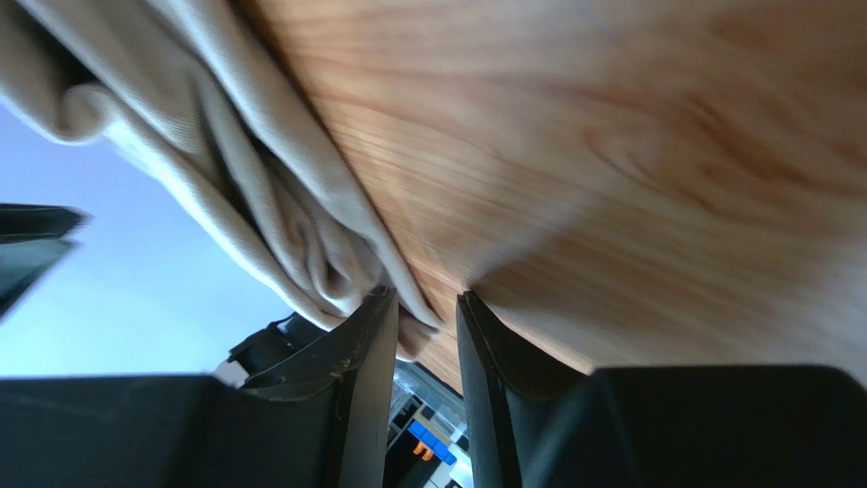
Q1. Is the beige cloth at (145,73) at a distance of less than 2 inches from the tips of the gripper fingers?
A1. No.

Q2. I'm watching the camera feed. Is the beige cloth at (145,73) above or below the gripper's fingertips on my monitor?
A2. Above.

